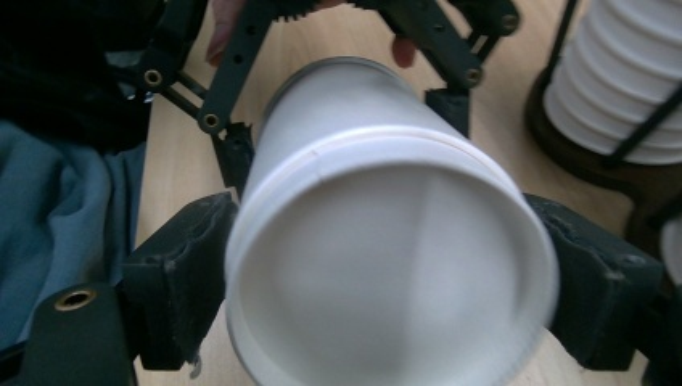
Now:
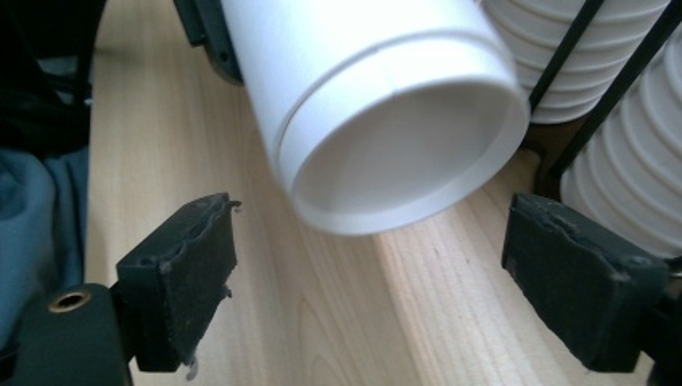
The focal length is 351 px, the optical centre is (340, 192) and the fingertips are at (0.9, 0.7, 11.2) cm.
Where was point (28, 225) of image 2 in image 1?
[82, 223]
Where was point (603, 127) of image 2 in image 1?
out of view
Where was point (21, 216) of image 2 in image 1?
[78, 213]
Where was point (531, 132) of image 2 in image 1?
[627, 173]
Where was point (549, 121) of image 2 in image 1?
[650, 162]
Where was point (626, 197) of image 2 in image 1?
out of view
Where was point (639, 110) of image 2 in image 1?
out of view
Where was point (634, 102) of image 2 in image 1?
out of view
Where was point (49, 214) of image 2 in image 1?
[103, 213]
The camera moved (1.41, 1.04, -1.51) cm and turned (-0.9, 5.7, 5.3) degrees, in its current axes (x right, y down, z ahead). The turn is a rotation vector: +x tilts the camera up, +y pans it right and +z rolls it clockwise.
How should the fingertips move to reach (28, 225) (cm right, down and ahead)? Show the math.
In image 1: (82, 223)
Lens distortion: small
With the camera's turn undone = (82, 223) rotated by (0.9, -5.7, -5.3) degrees = (29, 247)
Disparity in y = 247 - 225 = 22 px
Pixels from centre = 247 - 192 = 55 px
Depth = (focal length × move down - pixels from centre × move ahead) / disparity = (351 × 1.04 - 55 × (-1.51)) / 22 = (365.04 - (-83.05)) / 22 = 448.09 / 22 = 20.4 cm
Right of the camera ≈ -18.3 cm
Down from the camera ≈ 2.0 cm
Offset = (right, down, depth) - fingertips = (-18.3, 2.0, 20.4) - (0.9, 0.7, 11.2) = (-19.2, 1.3, 9.2) cm
If I closed now, would that point be between the fingertips? no
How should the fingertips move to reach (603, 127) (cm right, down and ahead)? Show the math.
In image 1: out of view, so can't triangulate
Depth ≈ 15.8 cm
Right of the camera ≈ 12.0 cm
Down from the camera ≈ -2.9 cm
Offset = (right, down, depth) - fingertips = (12.0, -2.9, 15.8) - (0.9, 0.7, 11.2) = (11.1, -3.6, 4.6) cm
If I closed now, would that point be between the fingertips? no
